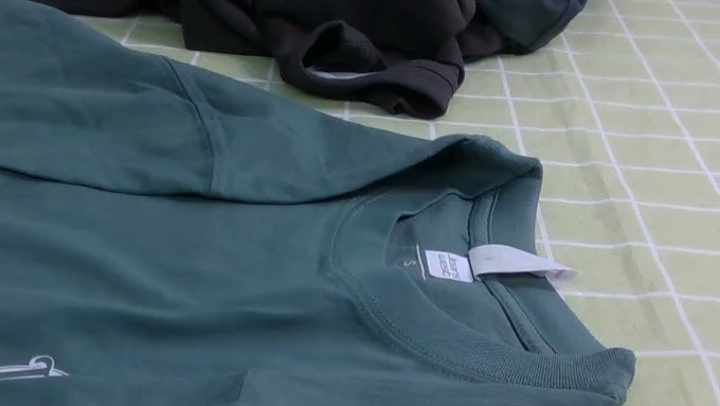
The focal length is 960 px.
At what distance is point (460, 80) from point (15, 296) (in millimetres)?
286

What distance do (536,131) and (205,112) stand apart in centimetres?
17.5

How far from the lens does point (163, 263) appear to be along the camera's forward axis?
39.3cm

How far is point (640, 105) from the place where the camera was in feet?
1.83

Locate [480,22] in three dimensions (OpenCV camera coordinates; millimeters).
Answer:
(75, -112, 611)

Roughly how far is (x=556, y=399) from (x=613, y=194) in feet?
0.52

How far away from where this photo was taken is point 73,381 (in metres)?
0.33

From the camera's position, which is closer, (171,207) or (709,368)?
(709,368)

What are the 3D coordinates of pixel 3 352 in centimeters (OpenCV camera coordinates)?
(-12.8, 5.4, 34.1)

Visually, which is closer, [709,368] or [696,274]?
[709,368]

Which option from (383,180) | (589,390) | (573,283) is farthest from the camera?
(383,180)

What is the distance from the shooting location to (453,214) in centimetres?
44.0

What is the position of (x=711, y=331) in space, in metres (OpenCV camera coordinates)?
(0.136, 0.050, 0.374)

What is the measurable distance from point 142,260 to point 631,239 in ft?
0.70

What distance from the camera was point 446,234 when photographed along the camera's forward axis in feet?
1.39

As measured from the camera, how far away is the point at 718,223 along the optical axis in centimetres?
44.6

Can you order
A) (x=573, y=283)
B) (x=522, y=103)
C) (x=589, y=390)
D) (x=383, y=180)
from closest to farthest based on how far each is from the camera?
(x=589, y=390)
(x=573, y=283)
(x=383, y=180)
(x=522, y=103)

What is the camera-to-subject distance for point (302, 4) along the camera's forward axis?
57.0 centimetres

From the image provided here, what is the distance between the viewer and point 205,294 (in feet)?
1.24

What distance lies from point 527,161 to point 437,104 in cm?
8.5

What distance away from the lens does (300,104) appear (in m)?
0.50

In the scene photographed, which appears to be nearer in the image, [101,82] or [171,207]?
[171,207]

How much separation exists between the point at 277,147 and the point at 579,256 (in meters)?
0.15
